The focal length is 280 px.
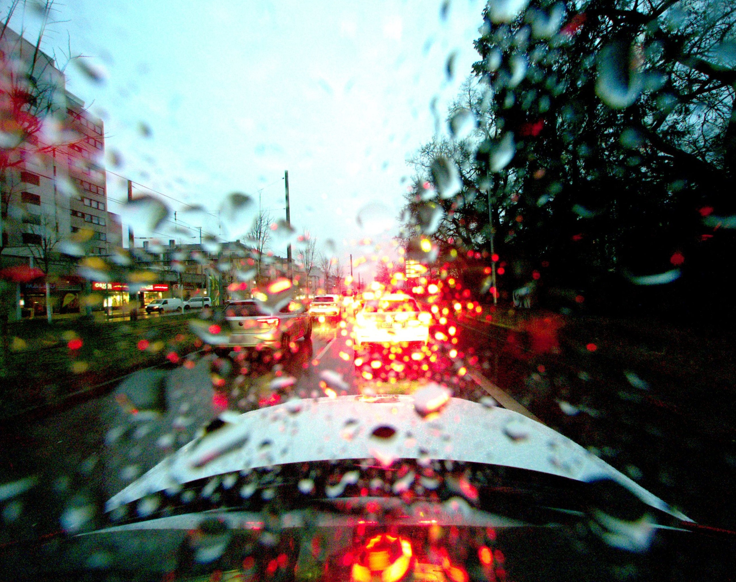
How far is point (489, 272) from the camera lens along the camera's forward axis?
14.3m

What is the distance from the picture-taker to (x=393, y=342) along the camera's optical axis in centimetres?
617

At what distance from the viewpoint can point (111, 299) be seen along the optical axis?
47426mm

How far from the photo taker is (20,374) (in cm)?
474

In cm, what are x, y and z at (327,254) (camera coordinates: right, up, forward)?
(-504, 448, 3460)

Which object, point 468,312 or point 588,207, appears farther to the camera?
point 468,312

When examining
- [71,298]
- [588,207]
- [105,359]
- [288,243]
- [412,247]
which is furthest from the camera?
[71,298]

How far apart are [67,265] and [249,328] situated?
139 feet

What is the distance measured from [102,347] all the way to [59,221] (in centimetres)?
5292

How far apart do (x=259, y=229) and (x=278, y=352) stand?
372 inches

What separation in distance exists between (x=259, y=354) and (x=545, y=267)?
8.85 meters

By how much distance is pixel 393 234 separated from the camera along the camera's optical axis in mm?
35508

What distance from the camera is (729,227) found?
5.82 m

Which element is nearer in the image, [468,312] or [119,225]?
[468,312]

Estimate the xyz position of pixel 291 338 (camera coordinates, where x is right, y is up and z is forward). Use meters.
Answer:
(-2.05, -1.27, 7.49)

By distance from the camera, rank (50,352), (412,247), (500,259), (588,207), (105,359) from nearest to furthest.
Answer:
1. (105,359)
2. (588,207)
3. (50,352)
4. (500,259)
5. (412,247)

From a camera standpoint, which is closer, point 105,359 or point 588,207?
point 105,359

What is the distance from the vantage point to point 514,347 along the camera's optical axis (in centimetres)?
719

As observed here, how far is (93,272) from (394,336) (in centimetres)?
4728

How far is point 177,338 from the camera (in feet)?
29.6

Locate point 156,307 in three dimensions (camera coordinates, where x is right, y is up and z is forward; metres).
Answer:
(-29.39, -2.26, 39.20)

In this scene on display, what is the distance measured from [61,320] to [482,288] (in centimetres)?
4160

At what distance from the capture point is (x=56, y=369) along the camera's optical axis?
18.8 ft
